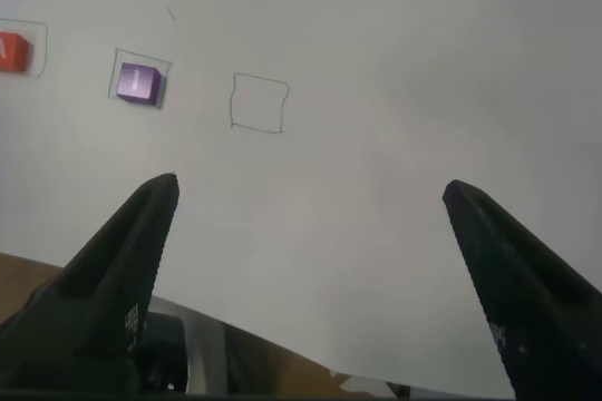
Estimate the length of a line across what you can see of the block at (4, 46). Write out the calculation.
Real size ≈ 3.3 cm
Edges: (1, 71), (6, 32)
Size in the image = √((6 − 1)² + (71 − 32)²) = 39 px
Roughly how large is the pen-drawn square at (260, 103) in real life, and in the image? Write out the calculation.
Real size ≈ 4.7 cm
Edges: (230, 99), (282, 107)
Size in the image = √((282 − 230)² + (107 − 99)²) = 53 px
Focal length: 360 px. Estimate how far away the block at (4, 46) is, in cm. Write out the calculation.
Distance from the camera = focal length × real size ÷ size in the image = 360 × 3.3 ÷ 39 = 30.5 cm
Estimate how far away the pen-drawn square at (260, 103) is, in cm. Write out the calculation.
Distance from the camera = focal length × real size ÷ size in the image = 360 × 4.7 ÷ 53 = 31.9 cm
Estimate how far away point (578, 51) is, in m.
0.332
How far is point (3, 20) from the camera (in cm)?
32.6
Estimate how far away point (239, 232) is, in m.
0.323
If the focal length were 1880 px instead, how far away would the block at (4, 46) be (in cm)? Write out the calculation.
Distance from the camera = focal length × real size ÷ size in the image = 1880 × 3.3 ÷ 39 = 159.1 cm
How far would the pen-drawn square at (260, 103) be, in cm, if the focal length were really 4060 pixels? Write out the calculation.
Distance from the camera = focal length × real size ÷ size in the image = 4060 × 4.7 ÷ 53 = 360.0 cm
